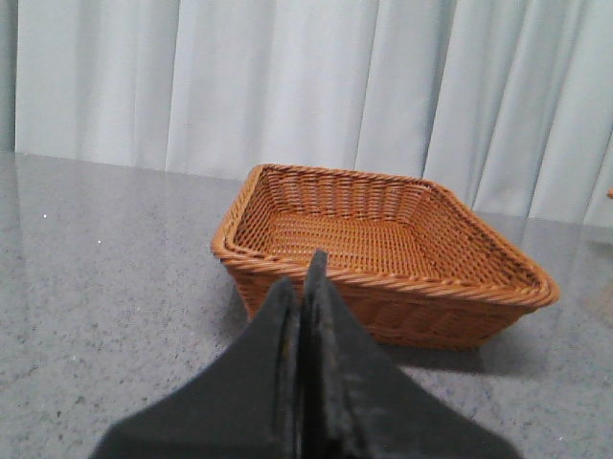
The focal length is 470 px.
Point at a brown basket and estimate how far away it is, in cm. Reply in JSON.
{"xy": [414, 263], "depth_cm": 48.4}
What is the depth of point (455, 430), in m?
0.06
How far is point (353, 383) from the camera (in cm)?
7.2
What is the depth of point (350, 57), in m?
0.73
